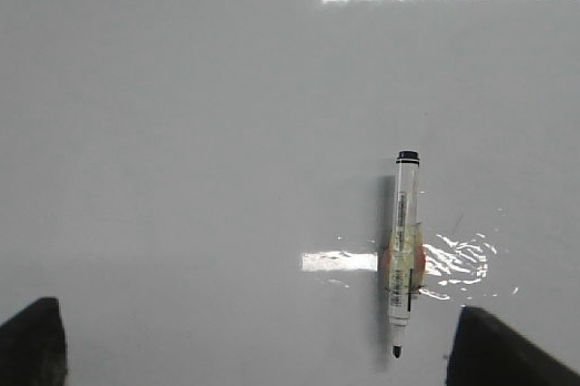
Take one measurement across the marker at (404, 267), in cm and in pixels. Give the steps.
Physical size ≈ 12.2 cm
Edge pixels: (404, 151), (404, 334)
Size in the image = 334 − 151 = 183 px
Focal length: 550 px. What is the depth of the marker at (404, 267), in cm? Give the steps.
Depth = focal length × physical size ÷ size in the image = 550 × 12.2 ÷ 183 = 36.7 cm
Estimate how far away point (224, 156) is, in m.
0.401
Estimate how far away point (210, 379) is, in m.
0.376
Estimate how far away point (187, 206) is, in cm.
39.5
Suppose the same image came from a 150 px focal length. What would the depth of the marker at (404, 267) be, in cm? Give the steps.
Depth = focal length × physical size ÷ size in the image = 150 × 12.2 ÷ 183 = 10.0 cm
